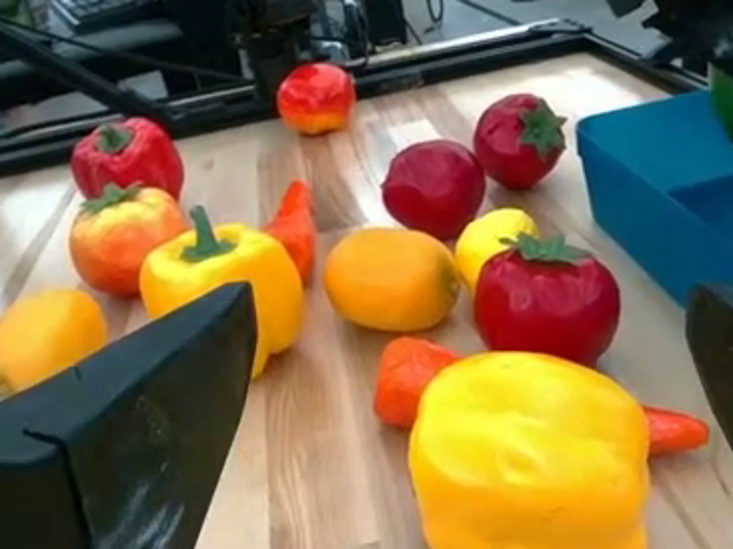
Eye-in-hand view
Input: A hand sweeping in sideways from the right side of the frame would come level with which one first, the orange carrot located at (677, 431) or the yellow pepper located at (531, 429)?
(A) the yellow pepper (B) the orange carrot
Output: (B)
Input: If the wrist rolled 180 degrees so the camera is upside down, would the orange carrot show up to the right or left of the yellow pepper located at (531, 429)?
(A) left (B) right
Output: (A)
